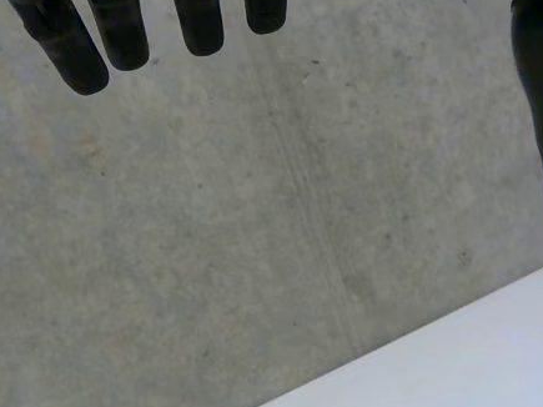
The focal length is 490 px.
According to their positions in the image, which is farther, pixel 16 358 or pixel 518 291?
pixel 518 291

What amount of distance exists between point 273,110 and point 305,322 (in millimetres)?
302

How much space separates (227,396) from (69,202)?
334 millimetres

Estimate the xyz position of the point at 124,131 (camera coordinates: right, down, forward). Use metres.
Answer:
(-0.187, -0.091, 0.626)

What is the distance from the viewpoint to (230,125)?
0.66 m

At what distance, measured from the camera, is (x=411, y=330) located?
0.74 metres

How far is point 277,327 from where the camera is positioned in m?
0.69

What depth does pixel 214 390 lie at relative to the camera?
0.67m

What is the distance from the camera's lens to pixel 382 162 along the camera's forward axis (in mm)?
719

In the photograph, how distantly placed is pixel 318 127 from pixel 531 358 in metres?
0.40

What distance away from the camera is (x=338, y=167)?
2.301 feet

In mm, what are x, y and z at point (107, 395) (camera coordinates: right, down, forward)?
(-213, 250, 635)

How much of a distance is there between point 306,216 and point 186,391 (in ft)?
0.95

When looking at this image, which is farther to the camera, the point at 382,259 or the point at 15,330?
the point at 382,259

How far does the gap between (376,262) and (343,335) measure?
116 mm

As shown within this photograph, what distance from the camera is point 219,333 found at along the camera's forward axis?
0.67 metres

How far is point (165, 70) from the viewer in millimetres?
635

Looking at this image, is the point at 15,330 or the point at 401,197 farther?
the point at 401,197

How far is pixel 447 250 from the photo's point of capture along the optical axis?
75.2 centimetres

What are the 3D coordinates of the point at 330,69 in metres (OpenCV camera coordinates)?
(0.083, -0.189, 0.692)

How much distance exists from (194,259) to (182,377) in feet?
0.53
